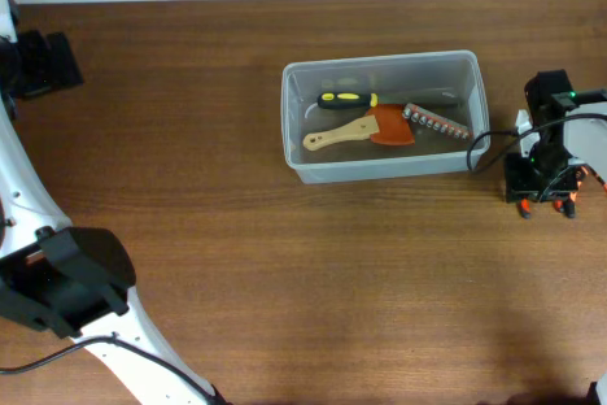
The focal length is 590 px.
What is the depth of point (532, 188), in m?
0.852
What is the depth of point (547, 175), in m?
0.816
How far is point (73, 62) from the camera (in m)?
0.695
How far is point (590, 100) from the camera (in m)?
0.694
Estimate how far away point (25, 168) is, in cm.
50.6
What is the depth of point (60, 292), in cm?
52.9
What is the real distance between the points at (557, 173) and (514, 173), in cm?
6.6
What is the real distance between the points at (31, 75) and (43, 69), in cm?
1.4
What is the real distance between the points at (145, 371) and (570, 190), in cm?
59.5
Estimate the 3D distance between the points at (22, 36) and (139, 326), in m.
0.356
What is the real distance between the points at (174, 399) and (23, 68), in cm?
39.5
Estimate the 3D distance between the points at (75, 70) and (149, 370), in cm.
35.6
